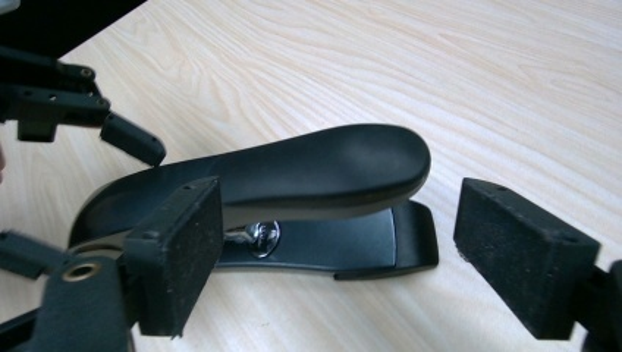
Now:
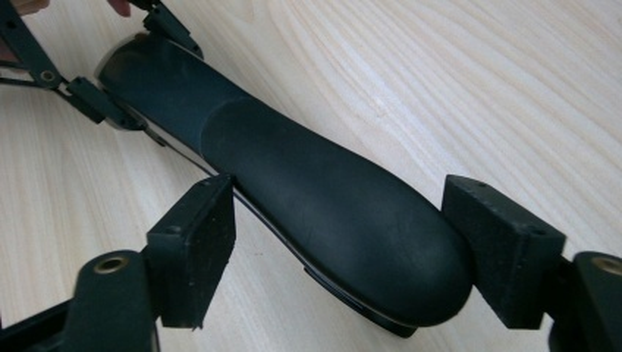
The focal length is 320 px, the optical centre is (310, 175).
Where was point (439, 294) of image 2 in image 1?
moved
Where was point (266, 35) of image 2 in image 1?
[242, 129]
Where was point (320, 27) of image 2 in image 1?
[286, 114]
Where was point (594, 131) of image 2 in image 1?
[529, 152]
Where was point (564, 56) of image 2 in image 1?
[487, 98]
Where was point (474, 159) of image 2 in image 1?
[438, 195]
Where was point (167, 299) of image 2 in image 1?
on the gripper
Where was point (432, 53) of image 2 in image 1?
[381, 117]
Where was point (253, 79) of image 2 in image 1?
hidden
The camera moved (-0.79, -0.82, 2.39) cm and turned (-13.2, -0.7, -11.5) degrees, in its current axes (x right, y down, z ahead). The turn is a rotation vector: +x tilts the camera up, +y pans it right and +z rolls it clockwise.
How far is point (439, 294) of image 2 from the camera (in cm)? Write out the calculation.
Same point in image 1: it moved, so can't triangulate
Depth by eye ≈ 8.4 cm
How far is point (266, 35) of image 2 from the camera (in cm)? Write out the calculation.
Same point in image 1: (242, 129)
Lens distortion: small
Without the rotation = (242, 129) rotated by (13.2, 0.7, 11.5) degrees = (261, 37)
Disparity in x = 261 − 266 = -5 px, too small to triangulate
Depth by eye ≈ 24.0 cm
